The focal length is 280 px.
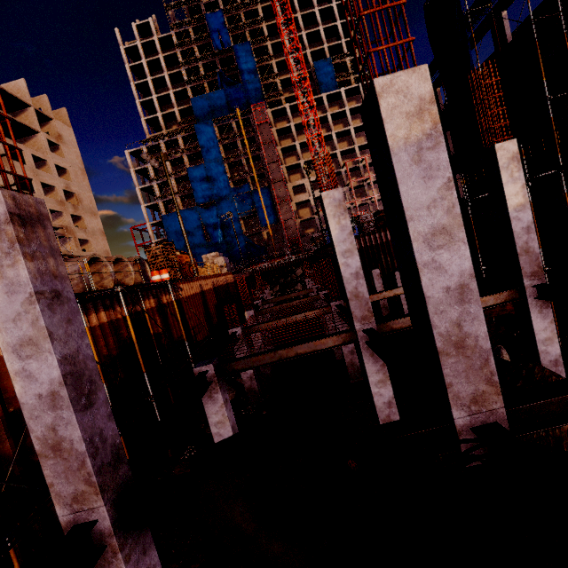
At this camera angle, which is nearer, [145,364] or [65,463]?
[65,463]

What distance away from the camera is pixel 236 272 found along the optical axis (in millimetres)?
40844

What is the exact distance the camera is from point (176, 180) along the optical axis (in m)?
63.6

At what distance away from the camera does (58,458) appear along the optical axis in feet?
11.4

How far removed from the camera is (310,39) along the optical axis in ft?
215

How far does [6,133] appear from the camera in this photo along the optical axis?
41656mm

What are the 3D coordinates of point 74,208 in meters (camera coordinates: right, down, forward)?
(-34.14, -12.34, 46.19)

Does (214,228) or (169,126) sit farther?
(169,126)

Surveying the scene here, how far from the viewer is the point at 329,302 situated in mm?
13625

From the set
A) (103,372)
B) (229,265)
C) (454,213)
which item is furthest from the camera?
(229,265)

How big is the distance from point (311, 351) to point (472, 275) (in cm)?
605

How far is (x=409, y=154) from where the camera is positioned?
317 cm

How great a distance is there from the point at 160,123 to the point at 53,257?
3138 inches

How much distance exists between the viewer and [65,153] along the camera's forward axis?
4753cm

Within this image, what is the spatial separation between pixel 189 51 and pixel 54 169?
43.0 metres

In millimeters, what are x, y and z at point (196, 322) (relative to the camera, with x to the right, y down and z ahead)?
(-6320, 2791, 20531)

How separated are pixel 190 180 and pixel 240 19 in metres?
36.8

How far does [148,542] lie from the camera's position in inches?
161

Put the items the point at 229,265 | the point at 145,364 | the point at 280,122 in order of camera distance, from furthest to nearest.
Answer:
the point at 280,122
the point at 229,265
the point at 145,364

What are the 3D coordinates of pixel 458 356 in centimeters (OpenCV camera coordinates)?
(204, 85, 332)

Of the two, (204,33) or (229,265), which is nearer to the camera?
(229,265)

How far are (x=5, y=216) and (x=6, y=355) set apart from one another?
5.38ft

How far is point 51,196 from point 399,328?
55.2m
